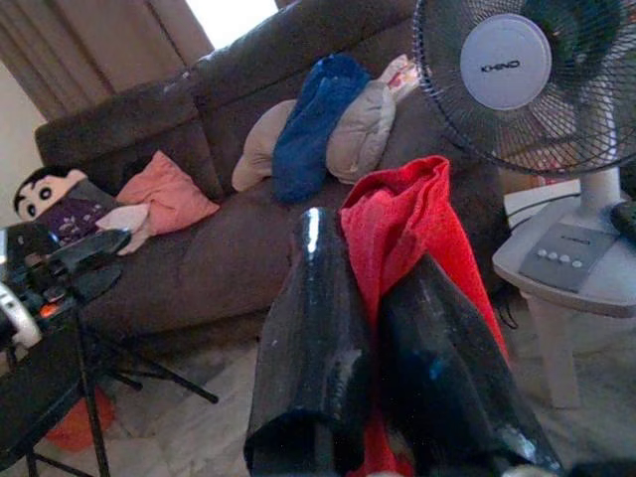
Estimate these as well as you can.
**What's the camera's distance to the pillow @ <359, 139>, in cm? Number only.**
94.1

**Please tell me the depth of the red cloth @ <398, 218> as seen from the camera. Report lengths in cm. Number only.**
6.9

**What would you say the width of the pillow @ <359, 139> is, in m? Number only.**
0.123

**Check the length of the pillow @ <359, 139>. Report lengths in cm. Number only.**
24.8

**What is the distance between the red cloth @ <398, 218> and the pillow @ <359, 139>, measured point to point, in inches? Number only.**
35.5

